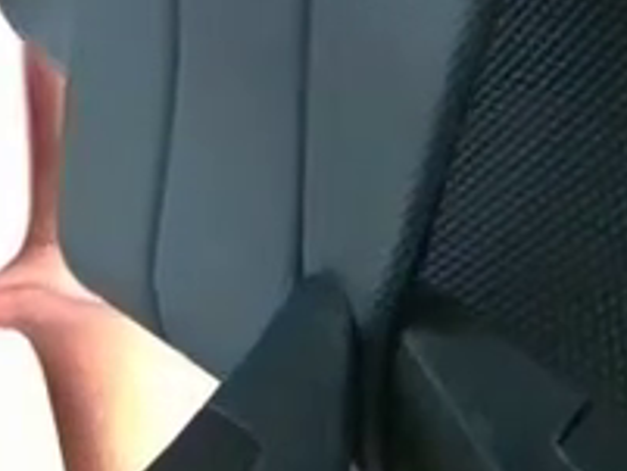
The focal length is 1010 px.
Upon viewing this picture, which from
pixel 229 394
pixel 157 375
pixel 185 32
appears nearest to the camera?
pixel 229 394

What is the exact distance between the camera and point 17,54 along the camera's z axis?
25.9cm

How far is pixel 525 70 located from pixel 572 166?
13 mm

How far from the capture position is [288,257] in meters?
0.118

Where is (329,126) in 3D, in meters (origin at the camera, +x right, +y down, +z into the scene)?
(0.002, -0.012, 0.109)

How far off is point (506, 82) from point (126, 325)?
0.524ft

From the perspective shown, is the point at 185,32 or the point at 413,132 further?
the point at 185,32

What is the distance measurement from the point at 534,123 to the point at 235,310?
0.042m

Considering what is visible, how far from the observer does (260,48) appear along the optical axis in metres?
0.116

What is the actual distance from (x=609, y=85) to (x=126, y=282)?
7.0 cm

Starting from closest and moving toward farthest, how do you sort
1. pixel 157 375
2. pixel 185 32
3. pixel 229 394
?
pixel 229 394
pixel 185 32
pixel 157 375

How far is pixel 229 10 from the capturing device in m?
0.119

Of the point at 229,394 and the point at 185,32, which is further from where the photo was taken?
the point at 185,32

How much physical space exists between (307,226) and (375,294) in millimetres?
15

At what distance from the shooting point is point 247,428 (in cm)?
7.4

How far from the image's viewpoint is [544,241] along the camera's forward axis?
12.1 cm

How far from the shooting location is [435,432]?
8.2cm

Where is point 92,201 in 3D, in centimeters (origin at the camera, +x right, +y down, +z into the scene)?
(-3.2, -0.5, 14.6)

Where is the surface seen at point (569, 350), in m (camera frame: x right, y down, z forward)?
(0.030, 0.013, 0.122)

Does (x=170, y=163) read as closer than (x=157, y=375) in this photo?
Yes

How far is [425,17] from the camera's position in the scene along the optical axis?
0.317 ft

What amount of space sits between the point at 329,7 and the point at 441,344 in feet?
0.130

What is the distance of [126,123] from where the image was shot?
13.6cm
